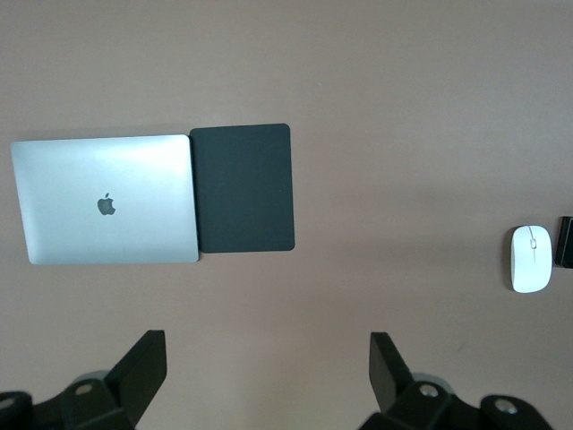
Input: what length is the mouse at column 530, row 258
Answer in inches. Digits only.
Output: 4.3
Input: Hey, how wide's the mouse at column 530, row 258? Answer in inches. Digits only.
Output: 2.5
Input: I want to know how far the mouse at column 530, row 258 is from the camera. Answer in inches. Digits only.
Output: 21.7
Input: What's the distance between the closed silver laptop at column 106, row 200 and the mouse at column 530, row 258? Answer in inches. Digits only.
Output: 27.5
